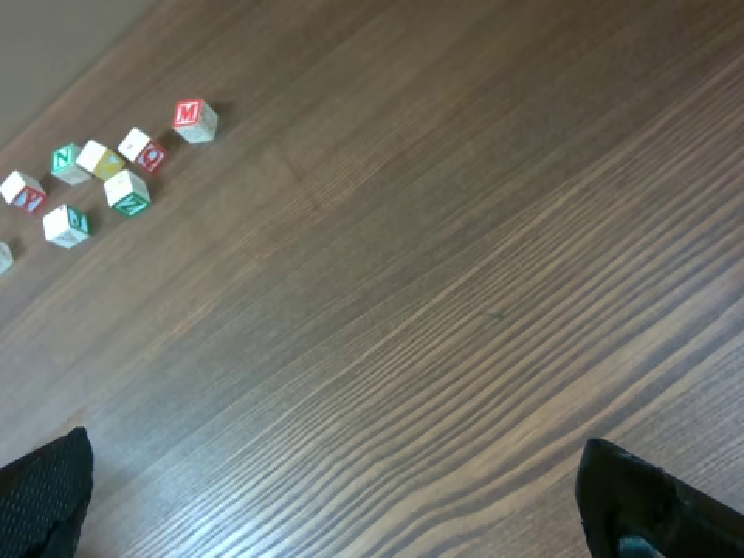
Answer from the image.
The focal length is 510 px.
To reach the numbered block seen at (196, 118) from the image centre, should the gripper move away from or towards the image's left edge?
Answer: Towards.
Is it wrong to say that the numbered block seen at (196, 118) sits left of the green-lettered cube seen at (65, 222) from the camera's point of view?
Answer: Yes.
If this picture were rotated 90 degrees clockwise, which of the numbered block seen at (196, 118) or the green-lettered cube seen at (65, 222) would be further left?
Answer: The green-lettered cube.
